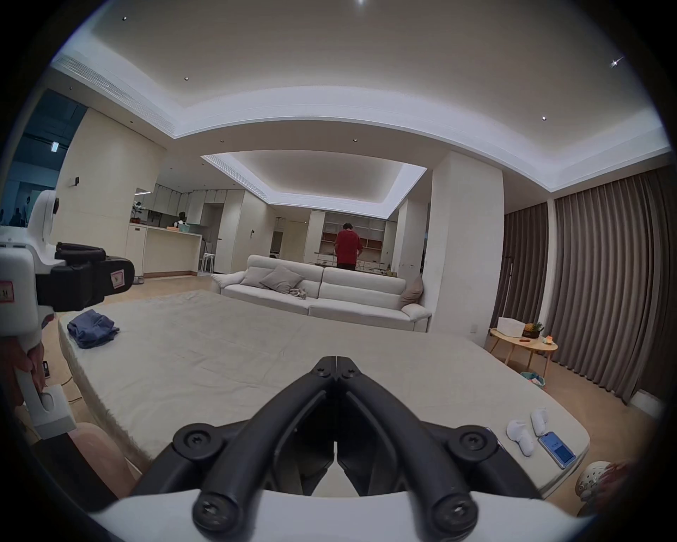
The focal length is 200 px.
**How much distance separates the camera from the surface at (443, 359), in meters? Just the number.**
0.79

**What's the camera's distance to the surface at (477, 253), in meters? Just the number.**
1.86

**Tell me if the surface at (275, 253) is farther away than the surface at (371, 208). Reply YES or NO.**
YES

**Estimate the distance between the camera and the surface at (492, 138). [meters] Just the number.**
1.69

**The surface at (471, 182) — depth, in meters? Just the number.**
1.83

